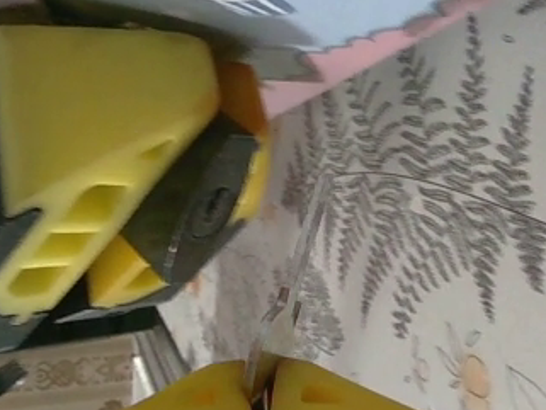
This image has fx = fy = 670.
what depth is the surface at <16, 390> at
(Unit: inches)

About 27.6 inches from the camera.

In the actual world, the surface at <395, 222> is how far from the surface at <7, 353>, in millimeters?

roughly 115 millimeters

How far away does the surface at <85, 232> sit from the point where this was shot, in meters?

Close to 0.121 meters.

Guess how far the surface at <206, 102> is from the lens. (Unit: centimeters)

Close to 11.2 centimeters.

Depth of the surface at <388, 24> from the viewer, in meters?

The camera is 0.092 meters from the surface at <388, 24>.

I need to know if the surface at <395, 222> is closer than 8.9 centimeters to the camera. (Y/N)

N

